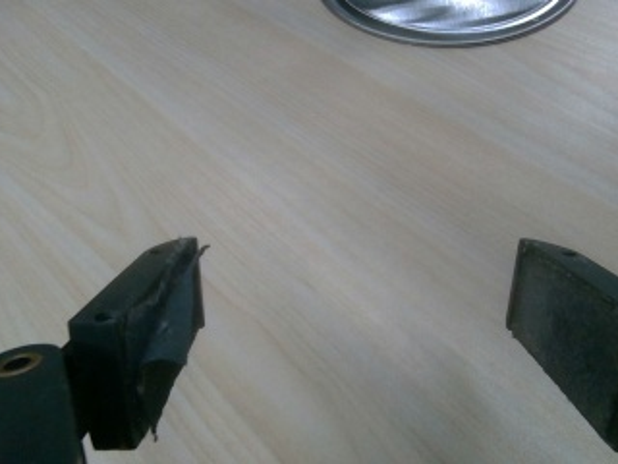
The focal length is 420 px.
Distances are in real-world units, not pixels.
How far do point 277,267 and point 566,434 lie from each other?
102mm

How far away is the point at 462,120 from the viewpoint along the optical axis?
179 millimetres

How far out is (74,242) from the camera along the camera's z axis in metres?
0.166

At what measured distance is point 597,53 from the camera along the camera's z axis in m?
0.193

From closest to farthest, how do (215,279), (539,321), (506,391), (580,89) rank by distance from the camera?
(539,321)
(506,391)
(215,279)
(580,89)

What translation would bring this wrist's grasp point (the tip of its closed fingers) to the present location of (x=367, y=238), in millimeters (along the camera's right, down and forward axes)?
(11, -6, 42)

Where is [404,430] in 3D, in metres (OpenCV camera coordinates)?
(0.028, 0.058, 0.121)

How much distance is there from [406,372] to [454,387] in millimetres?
15

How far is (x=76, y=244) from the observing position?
16.5cm

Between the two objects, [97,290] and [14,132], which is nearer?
[97,290]

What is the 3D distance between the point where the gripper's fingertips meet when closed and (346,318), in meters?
0.034

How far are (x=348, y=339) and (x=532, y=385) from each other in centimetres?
5.7

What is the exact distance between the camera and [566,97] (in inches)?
7.09

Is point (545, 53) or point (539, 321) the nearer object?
point (539, 321)

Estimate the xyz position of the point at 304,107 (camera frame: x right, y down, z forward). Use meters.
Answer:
(-0.002, -0.057, 0.191)

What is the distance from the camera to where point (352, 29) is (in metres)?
0.216

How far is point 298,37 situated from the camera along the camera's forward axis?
0.217m

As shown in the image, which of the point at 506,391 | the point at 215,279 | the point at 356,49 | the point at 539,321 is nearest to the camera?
the point at 539,321

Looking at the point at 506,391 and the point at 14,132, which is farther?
the point at 14,132

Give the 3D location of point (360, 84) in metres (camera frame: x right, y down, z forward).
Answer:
(0.024, -0.069, 0.196)

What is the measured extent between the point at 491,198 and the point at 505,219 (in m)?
0.010

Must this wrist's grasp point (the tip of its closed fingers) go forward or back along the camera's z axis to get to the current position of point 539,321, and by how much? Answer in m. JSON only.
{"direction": "back", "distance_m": 0.026}

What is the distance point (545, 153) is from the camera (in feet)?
0.546

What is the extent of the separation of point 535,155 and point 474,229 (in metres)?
0.045

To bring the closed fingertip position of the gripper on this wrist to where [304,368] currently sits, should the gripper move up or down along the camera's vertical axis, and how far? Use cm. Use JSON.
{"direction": "down", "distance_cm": 3.5}

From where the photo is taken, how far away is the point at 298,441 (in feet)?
0.402

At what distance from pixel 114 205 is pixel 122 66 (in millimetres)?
90
